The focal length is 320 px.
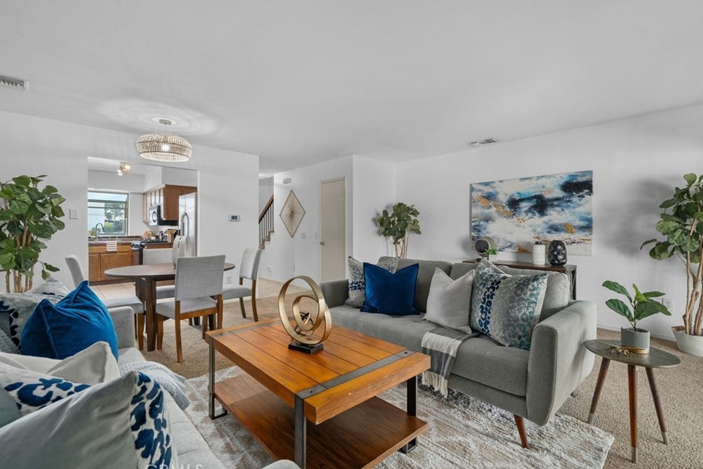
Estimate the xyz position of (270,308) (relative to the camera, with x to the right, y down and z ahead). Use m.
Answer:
(-1.17, 1.06, 4.70)

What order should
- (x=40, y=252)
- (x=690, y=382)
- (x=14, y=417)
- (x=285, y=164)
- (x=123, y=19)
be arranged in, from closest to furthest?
1. (x=14, y=417)
2. (x=123, y=19)
3. (x=690, y=382)
4. (x=40, y=252)
5. (x=285, y=164)

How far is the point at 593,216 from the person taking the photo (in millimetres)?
3827

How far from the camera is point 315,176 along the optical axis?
20.2ft

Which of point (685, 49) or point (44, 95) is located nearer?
point (685, 49)

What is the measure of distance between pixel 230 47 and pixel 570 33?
7.41ft

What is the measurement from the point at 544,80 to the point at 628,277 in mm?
2496

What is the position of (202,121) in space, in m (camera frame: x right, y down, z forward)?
(-1.70, -1.30, 3.71)

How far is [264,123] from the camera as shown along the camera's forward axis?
382cm

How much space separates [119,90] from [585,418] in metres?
4.34

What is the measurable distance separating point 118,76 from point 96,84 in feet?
1.08

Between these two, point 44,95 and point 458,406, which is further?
point 44,95

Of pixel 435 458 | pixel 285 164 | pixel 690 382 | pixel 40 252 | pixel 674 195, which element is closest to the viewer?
pixel 435 458

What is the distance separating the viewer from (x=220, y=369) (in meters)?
2.66

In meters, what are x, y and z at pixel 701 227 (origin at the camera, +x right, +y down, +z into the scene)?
(3.10, -0.06, 2.82)

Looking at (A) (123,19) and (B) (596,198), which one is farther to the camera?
(B) (596,198)

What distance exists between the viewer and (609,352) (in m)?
1.70

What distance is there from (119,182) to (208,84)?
6.72 metres

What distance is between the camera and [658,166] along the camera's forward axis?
3.41 meters

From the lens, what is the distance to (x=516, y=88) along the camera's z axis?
2.86 metres

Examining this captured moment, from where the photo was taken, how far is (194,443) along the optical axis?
1094 mm

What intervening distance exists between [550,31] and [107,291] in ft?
24.9

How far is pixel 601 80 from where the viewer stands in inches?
105
